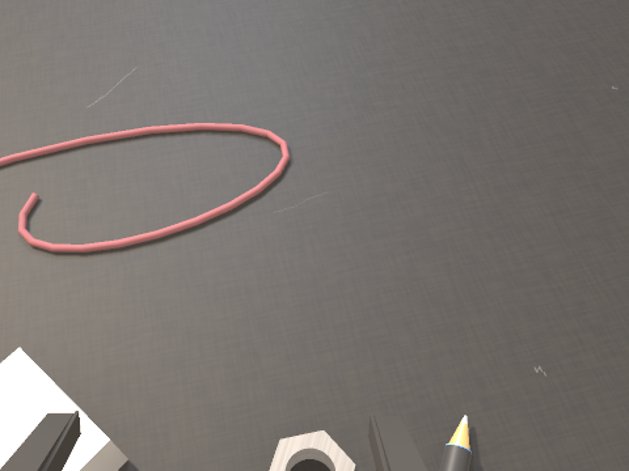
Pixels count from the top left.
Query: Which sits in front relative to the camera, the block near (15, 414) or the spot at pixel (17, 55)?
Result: block near (15, 414)
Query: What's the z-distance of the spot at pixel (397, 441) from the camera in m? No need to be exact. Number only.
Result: 0.12
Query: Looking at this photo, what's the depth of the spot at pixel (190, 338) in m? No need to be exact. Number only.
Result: 0.30
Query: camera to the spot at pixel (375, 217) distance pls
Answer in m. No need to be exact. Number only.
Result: 0.34
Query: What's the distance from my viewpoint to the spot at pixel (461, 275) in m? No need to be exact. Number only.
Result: 0.32
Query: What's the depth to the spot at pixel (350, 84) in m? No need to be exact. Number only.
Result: 0.40
